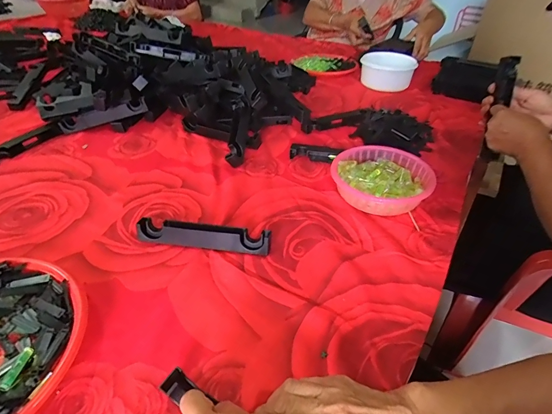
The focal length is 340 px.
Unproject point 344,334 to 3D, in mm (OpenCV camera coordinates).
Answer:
(80, 147, 399)

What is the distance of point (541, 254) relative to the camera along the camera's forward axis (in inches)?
21.10

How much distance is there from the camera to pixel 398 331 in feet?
1.327

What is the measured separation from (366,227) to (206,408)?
0.357 meters

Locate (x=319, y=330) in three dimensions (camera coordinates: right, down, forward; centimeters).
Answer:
(5.0, 14.3, 40.0)

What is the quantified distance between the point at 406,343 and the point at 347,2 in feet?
4.387

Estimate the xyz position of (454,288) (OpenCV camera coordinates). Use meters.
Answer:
(0.337, 0.154, 0.649)

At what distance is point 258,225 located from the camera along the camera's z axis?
1.771ft

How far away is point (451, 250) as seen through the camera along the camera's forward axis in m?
0.498

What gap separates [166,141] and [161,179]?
138mm

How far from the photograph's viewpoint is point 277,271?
0.474 m

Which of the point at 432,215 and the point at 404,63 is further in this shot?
the point at 404,63

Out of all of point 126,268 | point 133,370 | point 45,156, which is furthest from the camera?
point 45,156

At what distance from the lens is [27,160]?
0.681 meters

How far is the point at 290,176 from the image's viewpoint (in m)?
0.659

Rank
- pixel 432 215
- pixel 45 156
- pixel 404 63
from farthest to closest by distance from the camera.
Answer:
pixel 404 63 > pixel 45 156 > pixel 432 215

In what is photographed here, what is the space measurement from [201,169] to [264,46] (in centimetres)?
89.9

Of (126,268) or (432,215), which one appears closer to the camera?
(126,268)

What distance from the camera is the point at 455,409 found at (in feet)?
0.980

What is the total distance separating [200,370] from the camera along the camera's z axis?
0.369 m

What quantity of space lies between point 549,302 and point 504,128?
30.6 centimetres

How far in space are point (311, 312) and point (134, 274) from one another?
9.60 inches
